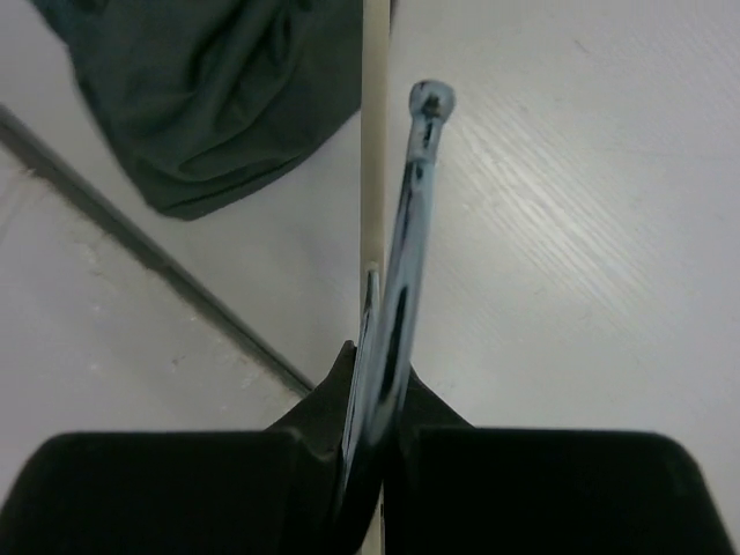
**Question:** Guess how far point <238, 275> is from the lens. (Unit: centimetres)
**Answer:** approximately 31.4 cm

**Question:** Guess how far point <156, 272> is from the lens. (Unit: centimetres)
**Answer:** approximately 31.7 cm

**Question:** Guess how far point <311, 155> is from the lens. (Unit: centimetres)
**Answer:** approximately 28.6 cm

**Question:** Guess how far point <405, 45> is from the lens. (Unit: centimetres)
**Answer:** approximately 26.3 cm

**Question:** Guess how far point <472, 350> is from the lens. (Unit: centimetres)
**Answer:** approximately 30.9 cm

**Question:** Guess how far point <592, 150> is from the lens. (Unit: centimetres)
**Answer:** approximately 26.7 cm

